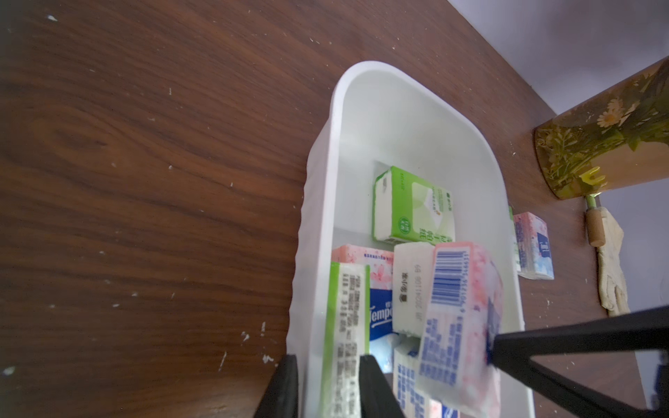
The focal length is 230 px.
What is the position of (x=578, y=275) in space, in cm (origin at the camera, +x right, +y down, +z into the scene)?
(42.9, 7.9, 41.2)

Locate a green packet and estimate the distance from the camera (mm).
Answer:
[412,206], 183 mm

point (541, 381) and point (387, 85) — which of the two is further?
point (387, 85)

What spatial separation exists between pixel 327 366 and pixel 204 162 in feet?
0.421

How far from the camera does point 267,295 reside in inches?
5.80

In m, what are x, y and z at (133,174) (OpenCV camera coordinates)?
(-0.107, -0.026, 0.125)

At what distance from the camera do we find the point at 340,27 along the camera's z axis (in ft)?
0.755

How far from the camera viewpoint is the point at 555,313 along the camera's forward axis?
342mm

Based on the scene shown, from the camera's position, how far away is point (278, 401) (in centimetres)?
6.8

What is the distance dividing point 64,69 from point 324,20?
0.195 metres

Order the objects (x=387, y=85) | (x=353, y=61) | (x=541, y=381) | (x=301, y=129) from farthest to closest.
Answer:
(x=353, y=61) → (x=301, y=129) → (x=387, y=85) → (x=541, y=381)

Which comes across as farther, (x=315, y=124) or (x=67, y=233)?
(x=315, y=124)

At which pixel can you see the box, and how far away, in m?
(397, 120), 0.177 m

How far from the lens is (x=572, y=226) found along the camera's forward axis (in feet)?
1.447

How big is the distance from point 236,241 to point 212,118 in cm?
7.7

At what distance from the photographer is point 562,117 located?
39.8 cm

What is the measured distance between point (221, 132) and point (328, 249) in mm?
110

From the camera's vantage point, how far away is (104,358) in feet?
0.349

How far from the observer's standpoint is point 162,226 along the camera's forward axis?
12.7 cm
